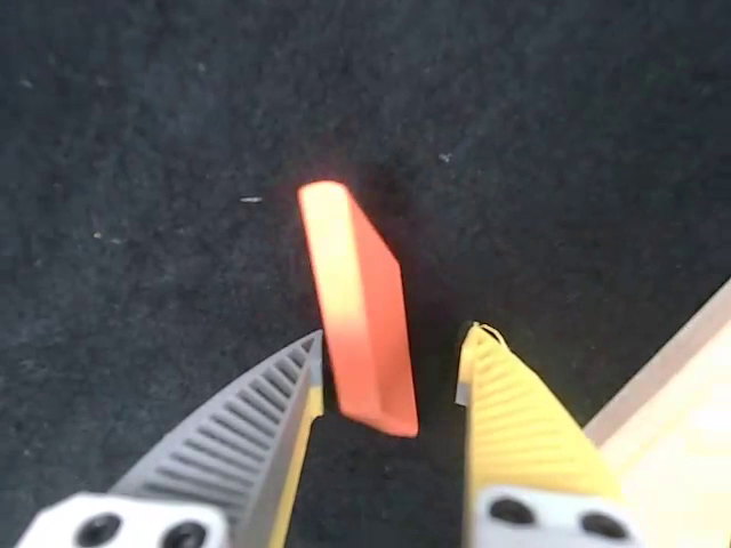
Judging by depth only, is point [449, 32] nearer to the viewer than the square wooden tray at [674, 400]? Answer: Yes.
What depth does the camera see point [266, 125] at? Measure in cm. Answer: 10.2 centimetres.
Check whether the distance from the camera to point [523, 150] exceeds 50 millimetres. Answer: Yes.
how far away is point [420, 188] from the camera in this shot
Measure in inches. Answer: 4.3 inches.
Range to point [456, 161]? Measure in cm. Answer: 10.7 centimetres.
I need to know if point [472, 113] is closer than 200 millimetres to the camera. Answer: Yes.
